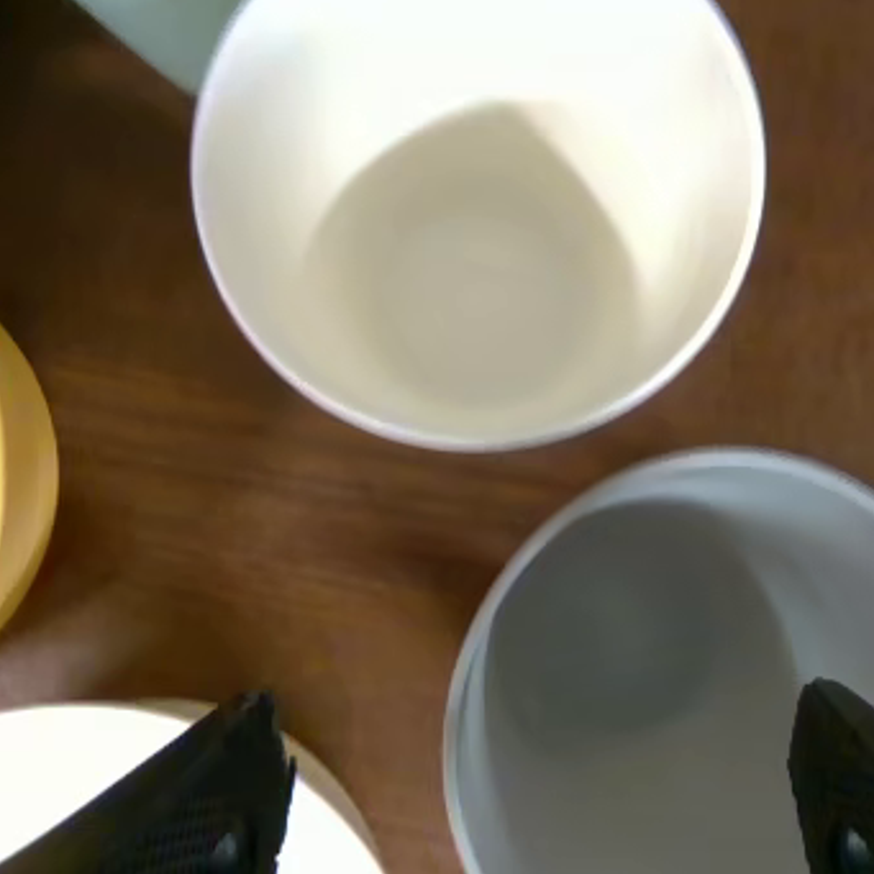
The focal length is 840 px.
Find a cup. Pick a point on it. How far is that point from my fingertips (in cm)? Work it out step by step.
Where the fingertips would meet: at (541, 729), depth ≈ 9.5 cm
Cup: at (480, 129), depth ≈ 17.5 cm
Forward = object depth - fingertip depth = 17.5 - 9.5 = 8.0 cm
Right of the fingertips ≈ -1.4 cm
Down from the fingertips ≈ -9.8 cm
Distance = √(forward² + right² + down²) = √(8.0² + (-1.4)² + (-9.8)²) = 12.7 cm
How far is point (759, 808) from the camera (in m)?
0.152
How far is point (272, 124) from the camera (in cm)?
12.9
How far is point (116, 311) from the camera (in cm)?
19.0
